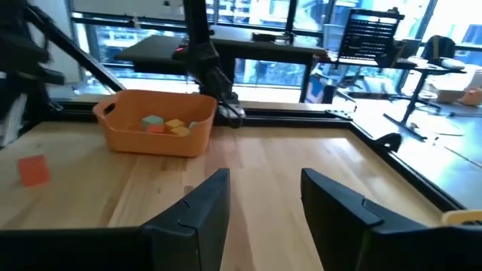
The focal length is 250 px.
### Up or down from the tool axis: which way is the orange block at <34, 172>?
down

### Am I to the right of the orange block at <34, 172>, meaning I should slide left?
yes

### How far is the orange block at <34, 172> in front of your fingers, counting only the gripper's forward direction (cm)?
21.0

